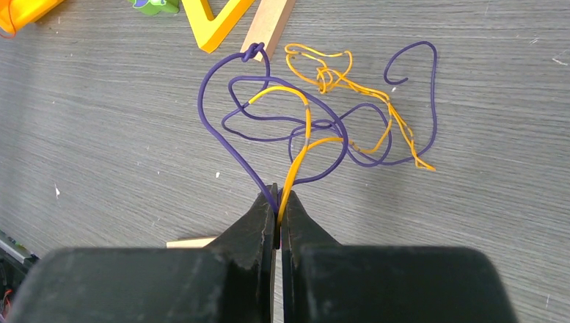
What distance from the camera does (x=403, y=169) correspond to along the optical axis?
22.7 cm

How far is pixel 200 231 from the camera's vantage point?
1.019ft

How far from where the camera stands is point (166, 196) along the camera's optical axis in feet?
1.096

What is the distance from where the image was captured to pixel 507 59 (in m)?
0.201

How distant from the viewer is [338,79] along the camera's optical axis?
9.90 inches

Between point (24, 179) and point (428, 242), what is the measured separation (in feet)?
1.811

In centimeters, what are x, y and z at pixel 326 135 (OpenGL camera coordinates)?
(3.3, 2.1, -25.6)

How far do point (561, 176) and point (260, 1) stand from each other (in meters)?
0.265

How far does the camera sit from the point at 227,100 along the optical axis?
30.3 centimetres

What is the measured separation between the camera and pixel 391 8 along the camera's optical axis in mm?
236

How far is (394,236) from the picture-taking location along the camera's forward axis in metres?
0.228

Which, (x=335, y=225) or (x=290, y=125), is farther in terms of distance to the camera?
(x=290, y=125)

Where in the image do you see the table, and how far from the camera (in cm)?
(119,143), 37.4 cm

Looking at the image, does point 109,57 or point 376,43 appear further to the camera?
point 109,57

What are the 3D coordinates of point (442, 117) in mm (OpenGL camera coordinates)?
(109, 30, -217)

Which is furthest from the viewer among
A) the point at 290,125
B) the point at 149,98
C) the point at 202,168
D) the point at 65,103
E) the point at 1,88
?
the point at 1,88

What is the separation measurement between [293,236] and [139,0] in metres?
0.360

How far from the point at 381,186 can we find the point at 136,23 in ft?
1.096
